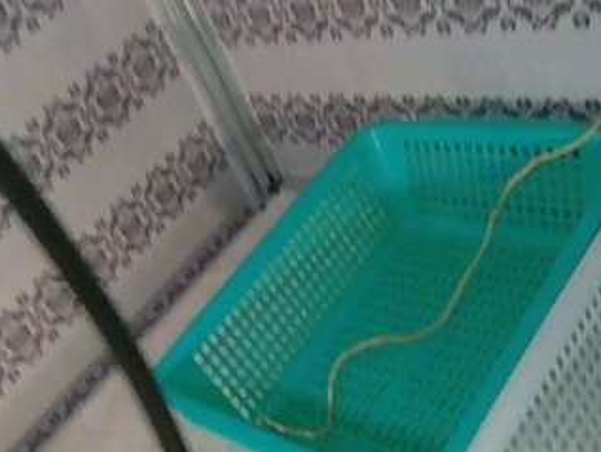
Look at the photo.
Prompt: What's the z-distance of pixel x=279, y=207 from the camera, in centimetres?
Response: 90.9cm

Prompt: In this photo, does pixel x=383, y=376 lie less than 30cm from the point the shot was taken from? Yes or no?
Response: No

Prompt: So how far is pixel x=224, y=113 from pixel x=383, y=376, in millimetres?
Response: 416mm

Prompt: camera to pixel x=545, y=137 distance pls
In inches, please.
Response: 24.6in

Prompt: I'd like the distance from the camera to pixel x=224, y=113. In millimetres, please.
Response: 904mm

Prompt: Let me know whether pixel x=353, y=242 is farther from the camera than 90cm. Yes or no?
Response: No

